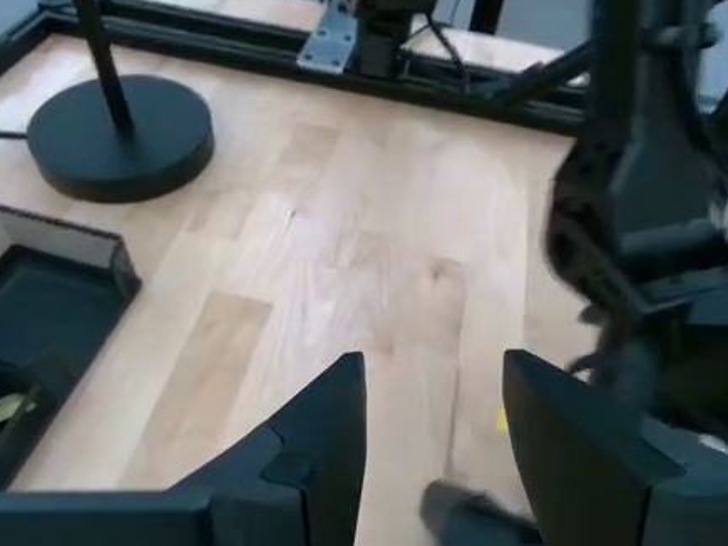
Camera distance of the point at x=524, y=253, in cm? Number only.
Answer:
46
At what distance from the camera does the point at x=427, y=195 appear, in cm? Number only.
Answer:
49
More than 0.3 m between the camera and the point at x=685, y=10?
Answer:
nope
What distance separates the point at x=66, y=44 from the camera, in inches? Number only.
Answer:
23
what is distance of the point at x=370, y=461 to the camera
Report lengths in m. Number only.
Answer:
0.34
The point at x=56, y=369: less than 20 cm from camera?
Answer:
nope
